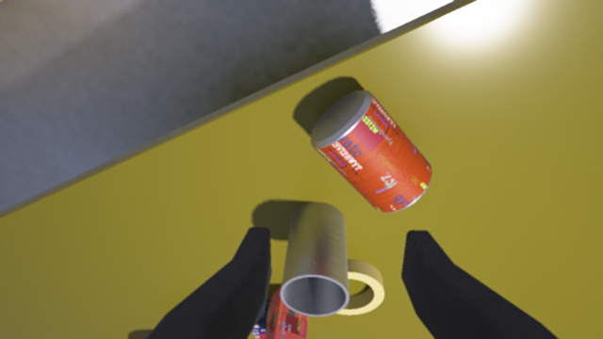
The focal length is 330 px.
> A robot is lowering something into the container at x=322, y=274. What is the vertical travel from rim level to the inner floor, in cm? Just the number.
11
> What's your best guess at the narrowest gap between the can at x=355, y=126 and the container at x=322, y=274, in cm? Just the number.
6
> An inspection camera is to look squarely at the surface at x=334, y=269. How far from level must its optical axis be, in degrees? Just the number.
0
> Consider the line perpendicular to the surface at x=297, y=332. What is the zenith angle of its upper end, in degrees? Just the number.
90
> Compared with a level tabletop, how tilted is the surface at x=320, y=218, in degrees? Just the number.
89
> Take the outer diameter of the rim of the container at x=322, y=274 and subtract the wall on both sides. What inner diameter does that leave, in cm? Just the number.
7
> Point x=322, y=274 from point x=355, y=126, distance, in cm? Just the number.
15
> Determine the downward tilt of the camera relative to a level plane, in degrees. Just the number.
55
